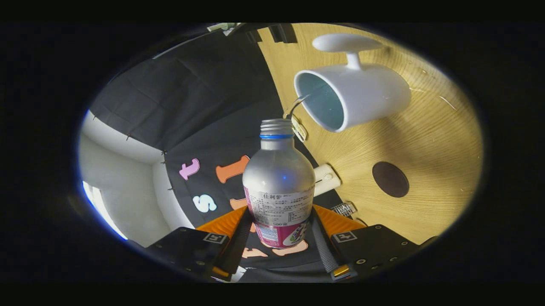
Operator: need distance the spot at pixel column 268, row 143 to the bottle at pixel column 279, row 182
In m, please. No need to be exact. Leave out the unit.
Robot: 0.03
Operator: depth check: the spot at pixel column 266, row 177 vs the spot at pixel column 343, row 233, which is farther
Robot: spot at pixel column 266, row 177
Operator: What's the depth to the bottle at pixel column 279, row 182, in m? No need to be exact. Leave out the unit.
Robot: 0.09
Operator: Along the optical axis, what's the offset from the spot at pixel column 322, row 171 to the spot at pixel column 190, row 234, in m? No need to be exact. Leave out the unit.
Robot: -0.35
